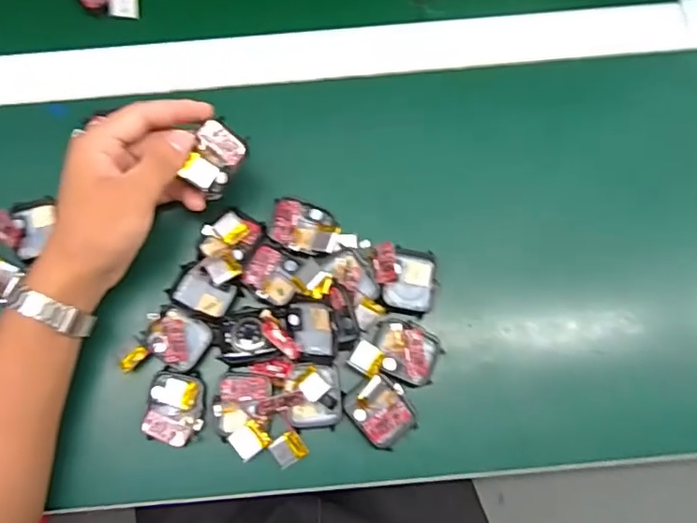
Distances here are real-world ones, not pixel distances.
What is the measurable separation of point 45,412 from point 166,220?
155 mm

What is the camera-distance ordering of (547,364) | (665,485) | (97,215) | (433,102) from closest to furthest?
(97,215) < (547,364) < (433,102) < (665,485)

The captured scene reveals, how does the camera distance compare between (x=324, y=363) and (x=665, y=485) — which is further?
(x=665, y=485)

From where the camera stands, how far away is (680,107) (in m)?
0.48

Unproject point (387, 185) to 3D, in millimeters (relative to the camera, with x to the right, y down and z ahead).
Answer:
(31, -65, 502)

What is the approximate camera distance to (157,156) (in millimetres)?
353

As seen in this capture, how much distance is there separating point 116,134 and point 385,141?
22.8 cm

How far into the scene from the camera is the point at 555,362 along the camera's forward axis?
1.339 ft

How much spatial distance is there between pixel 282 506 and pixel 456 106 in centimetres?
38.8

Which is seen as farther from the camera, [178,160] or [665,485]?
[665,485]

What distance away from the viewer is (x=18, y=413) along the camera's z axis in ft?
1.06

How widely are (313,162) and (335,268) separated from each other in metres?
0.14

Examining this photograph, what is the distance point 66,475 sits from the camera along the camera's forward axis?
0.35 meters

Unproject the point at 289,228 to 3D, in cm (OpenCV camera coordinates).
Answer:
(-4.3, -2.3, 40.3)

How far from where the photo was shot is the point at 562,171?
0.48 metres

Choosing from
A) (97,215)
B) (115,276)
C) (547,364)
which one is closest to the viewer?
(97,215)

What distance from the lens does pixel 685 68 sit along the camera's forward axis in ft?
1.58

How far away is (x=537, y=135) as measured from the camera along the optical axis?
47.3 centimetres

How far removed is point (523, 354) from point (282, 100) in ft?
0.88

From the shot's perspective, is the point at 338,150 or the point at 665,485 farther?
the point at 665,485

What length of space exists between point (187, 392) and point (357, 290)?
134 mm

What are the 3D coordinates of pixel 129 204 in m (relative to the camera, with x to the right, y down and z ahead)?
(-0.132, -0.034, 0.335)

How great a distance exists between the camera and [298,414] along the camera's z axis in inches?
14.91
